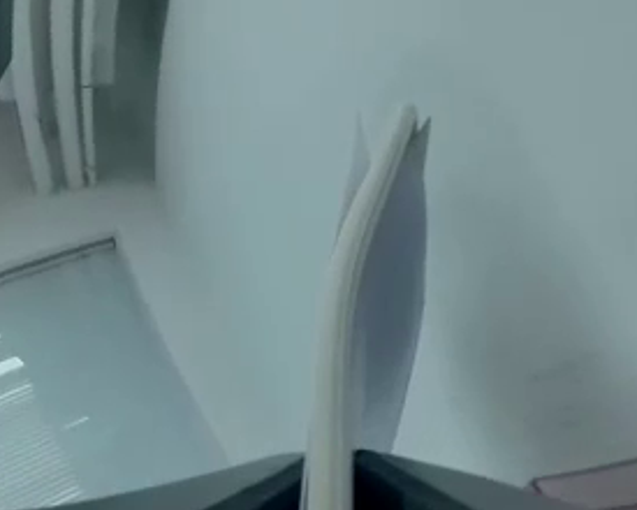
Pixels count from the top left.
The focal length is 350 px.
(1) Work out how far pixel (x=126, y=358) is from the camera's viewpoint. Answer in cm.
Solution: Roughly 123.0cm.
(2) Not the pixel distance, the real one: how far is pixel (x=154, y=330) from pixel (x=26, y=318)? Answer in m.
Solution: Roughly 0.519m.
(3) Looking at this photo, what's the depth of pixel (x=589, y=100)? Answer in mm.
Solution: 297mm.
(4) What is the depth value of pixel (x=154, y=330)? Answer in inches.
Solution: Roughly 52.5in.
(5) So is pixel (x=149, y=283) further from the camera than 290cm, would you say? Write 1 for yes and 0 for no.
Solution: 0
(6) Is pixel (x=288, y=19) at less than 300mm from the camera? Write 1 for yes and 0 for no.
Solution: 0
